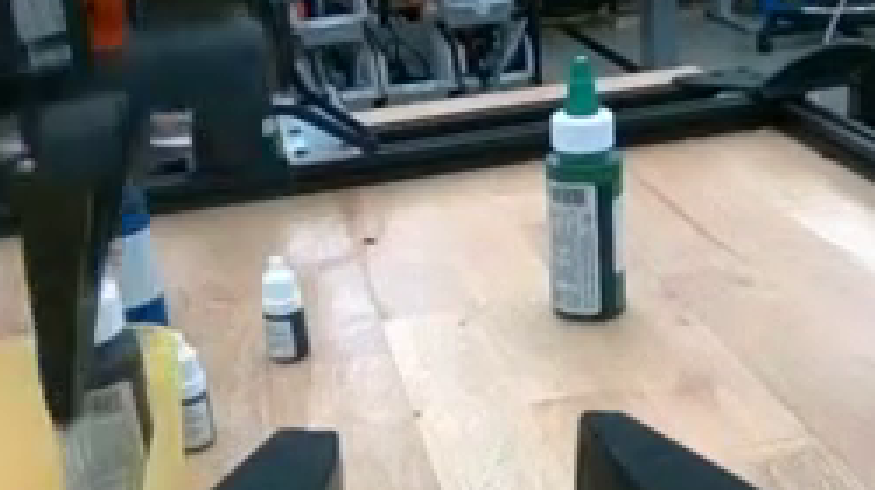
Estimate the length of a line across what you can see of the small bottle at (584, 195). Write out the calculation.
True span ≈ 12.4 cm
Endpoints: (580, 57), (588, 316)
Span in the image = √((588 − 580)² + (316 − 57)²) = 259 px
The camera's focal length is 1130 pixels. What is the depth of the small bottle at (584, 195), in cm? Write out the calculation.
Distance = focal length × true span ÷ span in the image = 1130 × 12.4 ÷ 259 = 54.1 cm
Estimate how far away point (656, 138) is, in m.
0.767
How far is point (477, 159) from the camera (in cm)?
76.2
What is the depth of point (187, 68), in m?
0.255
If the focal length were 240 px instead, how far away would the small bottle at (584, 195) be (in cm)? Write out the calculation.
Distance = focal length × true span ÷ span in the image = 240 × 12.4 ÷ 259 = 11.5 cm
